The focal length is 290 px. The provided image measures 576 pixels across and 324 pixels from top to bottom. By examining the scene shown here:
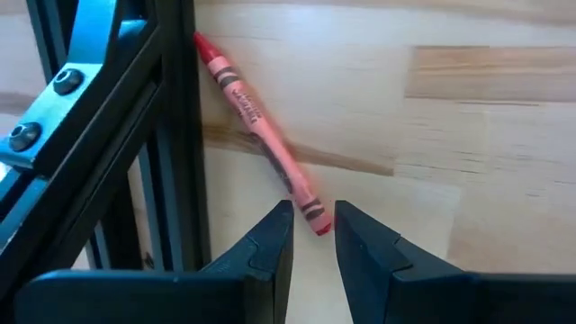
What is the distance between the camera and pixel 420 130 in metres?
0.096

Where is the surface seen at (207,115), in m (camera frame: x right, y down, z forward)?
(-0.037, -0.022, 0.130)

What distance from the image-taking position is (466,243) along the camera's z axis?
10.0 centimetres

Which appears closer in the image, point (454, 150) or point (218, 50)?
point (454, 150)

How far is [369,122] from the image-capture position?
102mm

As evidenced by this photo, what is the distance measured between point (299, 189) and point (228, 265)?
5.9cm

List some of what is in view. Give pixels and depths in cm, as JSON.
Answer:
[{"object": "red crayon", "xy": [256, 126], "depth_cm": 11.5}, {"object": "black frame rail", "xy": [175, 135], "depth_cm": 11.9}]

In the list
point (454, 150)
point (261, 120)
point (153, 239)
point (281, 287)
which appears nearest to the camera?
point (281, 287)

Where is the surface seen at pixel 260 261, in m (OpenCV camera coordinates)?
(-0.006, 0.021, 0.062)

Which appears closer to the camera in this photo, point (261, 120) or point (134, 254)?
point (261, 120)

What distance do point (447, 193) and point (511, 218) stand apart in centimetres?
2.0

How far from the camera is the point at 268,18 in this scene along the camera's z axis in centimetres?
10.6

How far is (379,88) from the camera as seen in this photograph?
0.097 m

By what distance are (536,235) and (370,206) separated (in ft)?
0.169

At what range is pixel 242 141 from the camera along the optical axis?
5.00 inches

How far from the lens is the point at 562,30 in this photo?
75 millimetres

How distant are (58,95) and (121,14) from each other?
0.106 feet

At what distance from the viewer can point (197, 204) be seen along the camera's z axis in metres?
0.139
